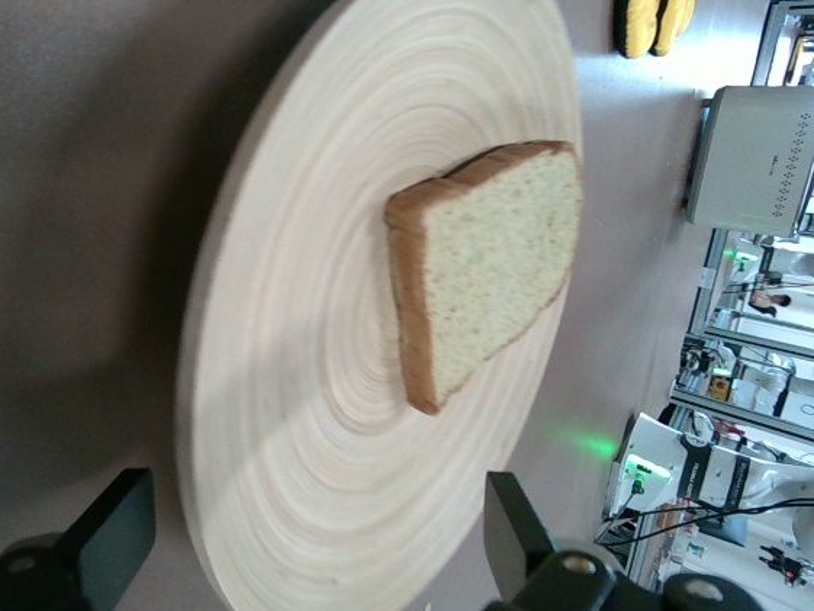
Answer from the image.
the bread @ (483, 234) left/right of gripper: Right
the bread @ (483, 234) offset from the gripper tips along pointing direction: 11.7 centimeters
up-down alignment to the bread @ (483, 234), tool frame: Up by 8.0 centimeters
